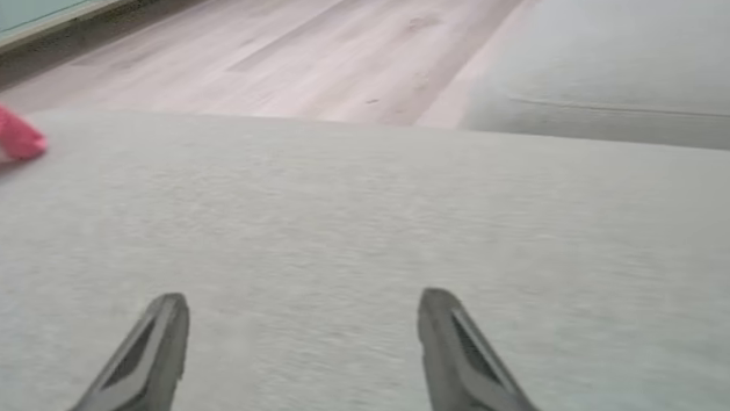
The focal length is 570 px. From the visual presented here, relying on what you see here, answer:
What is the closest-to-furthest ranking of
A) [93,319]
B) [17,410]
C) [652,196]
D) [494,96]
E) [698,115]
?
[17,410] → [93,319] → [652,196] → [698,115] → [494,96]

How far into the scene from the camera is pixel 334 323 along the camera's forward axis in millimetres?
208

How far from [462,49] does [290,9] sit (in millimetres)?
932

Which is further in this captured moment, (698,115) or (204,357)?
(698,115)

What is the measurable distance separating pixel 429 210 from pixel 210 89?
1475 millimetres

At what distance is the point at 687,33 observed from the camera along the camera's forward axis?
52.4 centimetres

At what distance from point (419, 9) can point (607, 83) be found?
1.71 metres

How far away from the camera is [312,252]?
24.9 cm

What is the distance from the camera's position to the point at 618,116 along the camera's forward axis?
1.573ft

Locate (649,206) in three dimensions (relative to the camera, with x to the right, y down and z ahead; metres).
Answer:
(0.123, 0.001, 0.266)

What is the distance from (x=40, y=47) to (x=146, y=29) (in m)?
0.47

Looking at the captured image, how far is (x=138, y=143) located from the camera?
1.312 ft

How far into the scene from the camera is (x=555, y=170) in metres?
0.30

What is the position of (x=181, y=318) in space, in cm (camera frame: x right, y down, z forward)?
(-3.3, 2.0, 9.9)

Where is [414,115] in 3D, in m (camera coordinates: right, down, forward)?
(0.108, -0.199, 1.334)

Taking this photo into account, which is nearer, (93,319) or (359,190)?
(93,319)

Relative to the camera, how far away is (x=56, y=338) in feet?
0.71

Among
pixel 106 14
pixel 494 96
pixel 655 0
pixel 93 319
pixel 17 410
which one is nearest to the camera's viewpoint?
pixel 17 410

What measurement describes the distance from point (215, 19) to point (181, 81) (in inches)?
29.62

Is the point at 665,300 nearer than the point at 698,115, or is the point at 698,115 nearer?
the point at 665,300

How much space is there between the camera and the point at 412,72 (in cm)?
156.8

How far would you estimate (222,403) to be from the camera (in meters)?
0.18

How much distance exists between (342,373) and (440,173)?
14.9 cm
